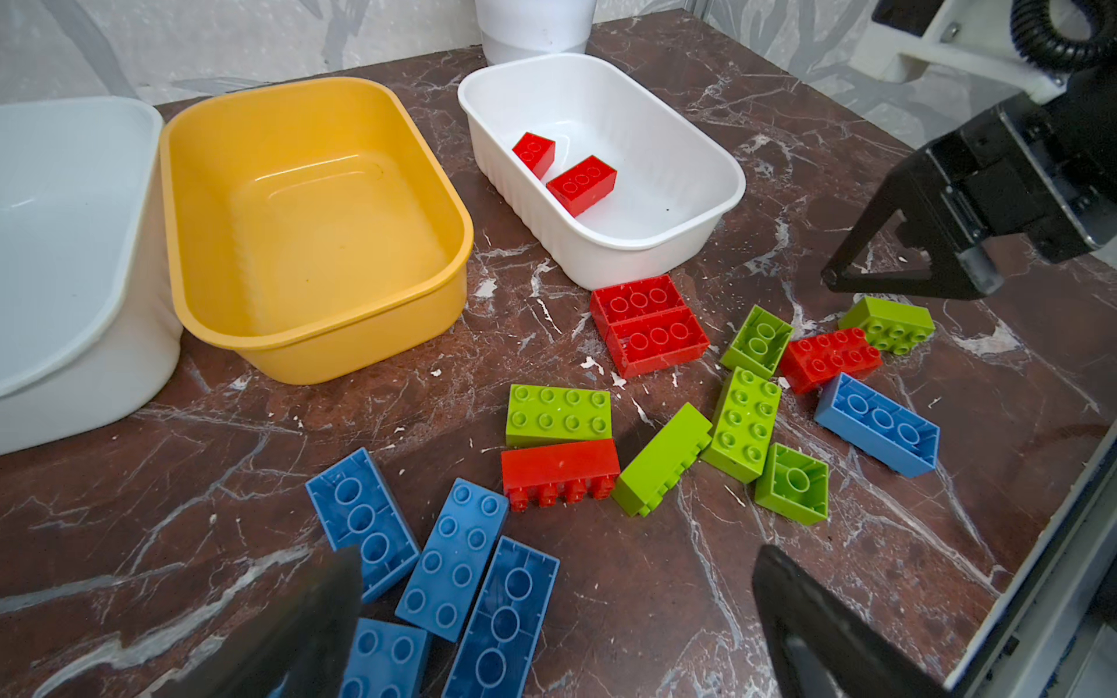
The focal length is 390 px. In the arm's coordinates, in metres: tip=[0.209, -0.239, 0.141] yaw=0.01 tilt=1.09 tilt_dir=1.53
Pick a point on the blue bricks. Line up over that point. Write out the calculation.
Blue bricks: pixel (453, 559)
Spot straight below the gripper: (530, 610)
Offset right in the picture ~ -0.039 m
Offset up in the picture ~ 0.019 m
Picture right, in the arm's axes = (cos(yaw), sin(yaw)) = (cos(0.01), sin(0.01)) = (1.000, 0.010)
Picture up, in the arm's axes = (-sin(yaw), cos(yaw)) = (-0.010, 1.000)
Move = offset right * picture right + offset up * picture up = -0.039 * (1.000, 0.010) + 0.019 * (-0.010, 1.000) = (-0.039, 0.019) m
Goal = tip + move = (0.209, -0.239) + (-0.039, 0.019) = (0.170, -0.220) m
Distance to move = sqrt((-0.039)**2 + 0.019**2) = 0.043 m
Lined up to begin with (within 0.02 m)? 0.043 >= 0.02, so no
